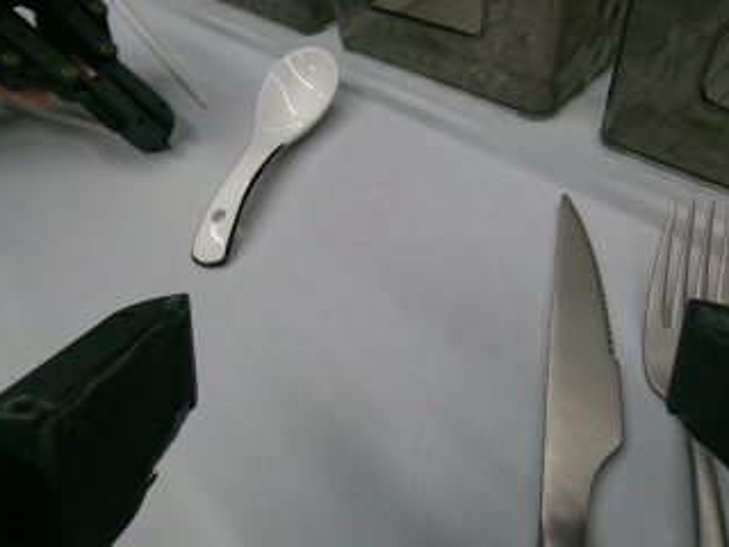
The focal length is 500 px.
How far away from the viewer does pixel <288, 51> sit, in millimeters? 317 millimeters
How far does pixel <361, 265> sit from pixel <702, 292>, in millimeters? 116 millimeters
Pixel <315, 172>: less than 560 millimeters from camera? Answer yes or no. yes
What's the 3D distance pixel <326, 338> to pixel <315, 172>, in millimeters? 93 millimeters
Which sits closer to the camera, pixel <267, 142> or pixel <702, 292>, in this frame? pixel <702, 292>
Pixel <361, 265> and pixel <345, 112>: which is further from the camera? pixel <345, 112>
